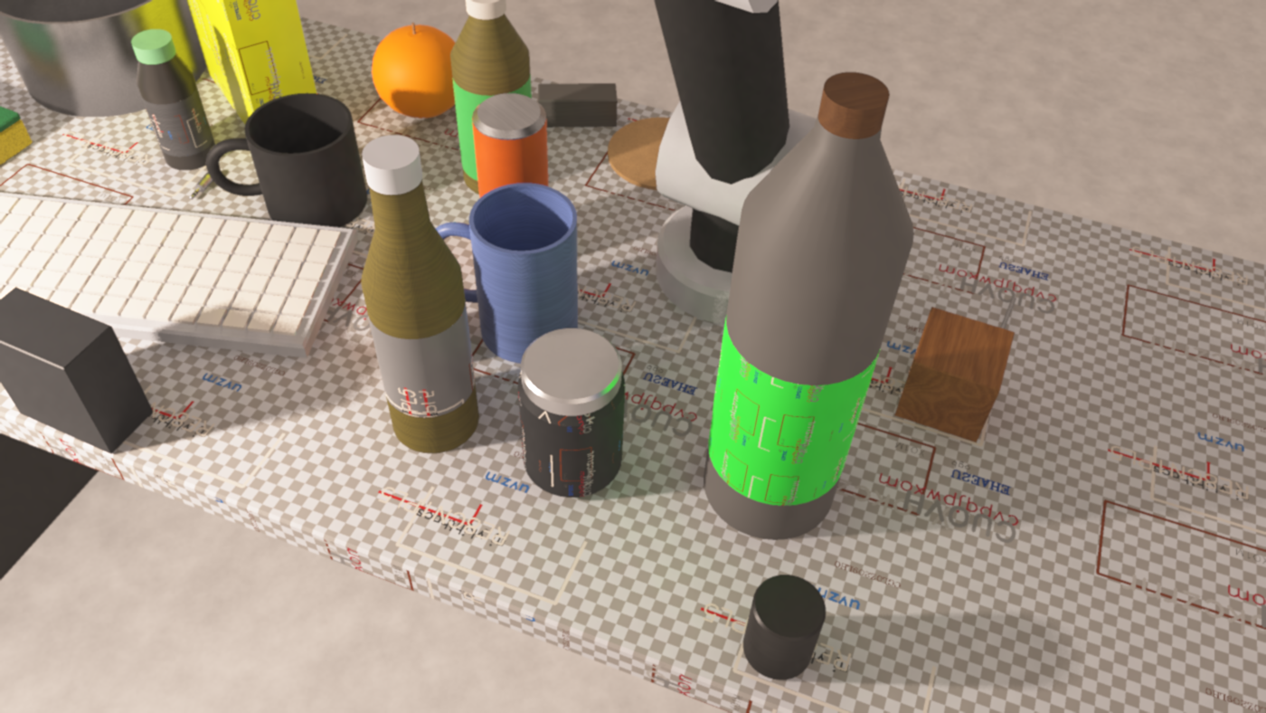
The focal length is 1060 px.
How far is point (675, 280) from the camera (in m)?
0.800
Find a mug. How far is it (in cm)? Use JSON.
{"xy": [521, 279], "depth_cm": 71.4}
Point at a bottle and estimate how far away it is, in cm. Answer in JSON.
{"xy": [416, 307], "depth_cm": 61.8}
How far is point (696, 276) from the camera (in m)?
0.795
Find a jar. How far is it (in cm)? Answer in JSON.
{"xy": [571, 412], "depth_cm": 63.2}
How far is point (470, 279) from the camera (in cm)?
83.5
